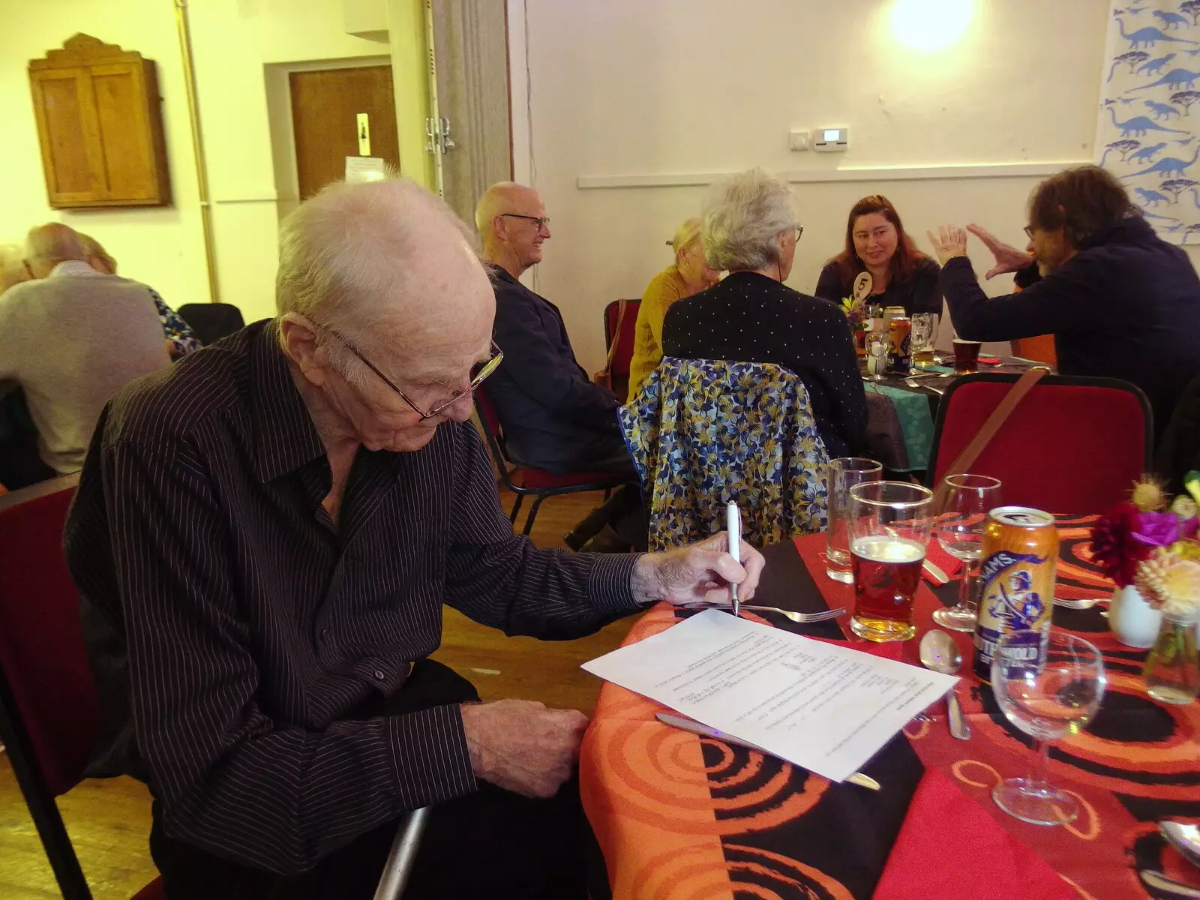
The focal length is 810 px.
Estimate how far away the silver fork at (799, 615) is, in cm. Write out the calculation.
Opposite edges: (741, 608), (845, 612)
Real size ≈ 13.1 cm
Size in the image = sqrt((845 - 741)^2 + (612 - 608)^2) = 104 px
Depth = focal length * real size / size in the image = 810 * 13.1 / 104 = 102.0 cm
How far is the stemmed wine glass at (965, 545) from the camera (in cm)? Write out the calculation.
Opposite edges: (974, 474), (943, 627)
Real size ≈ 21.2 cm
Size in the image = sqrt((974 - 943)^2 + (627 - 474)^2) = 156 px
Depth = focal length * real size / size in the image = 810 * 21.2 / 156 = 110.1 cm
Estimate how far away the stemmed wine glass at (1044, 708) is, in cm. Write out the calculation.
Opposite edges: (1047, 628), (1047, 825)
Real size ≈ 17.2 cm
Size in the image = 825 - 628 = 197 px
Depth = focal length * real size / size in the image = 810 * 17.2 / 197 = 70.7 cm
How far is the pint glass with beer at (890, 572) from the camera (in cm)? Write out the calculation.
Opposite edges: (891, 481), (884, 642)
Real size ≈ 19.6 cm
Size in the image = sqrt((891 - 884)^2 + (642 - 481)^2) = 161 px
Depth = focal length * real size / size in the image = 810 * 19.6 / 161 = 98.6 cm
